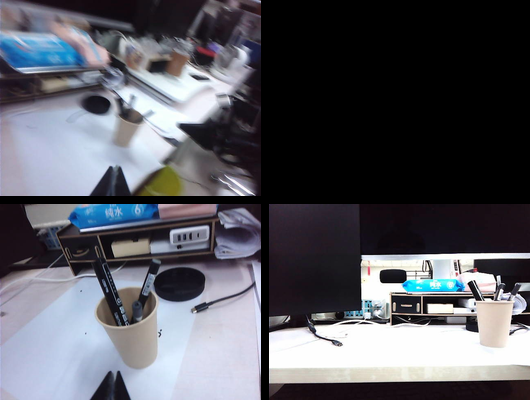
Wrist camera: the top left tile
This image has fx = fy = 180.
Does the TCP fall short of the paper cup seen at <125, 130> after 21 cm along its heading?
yes
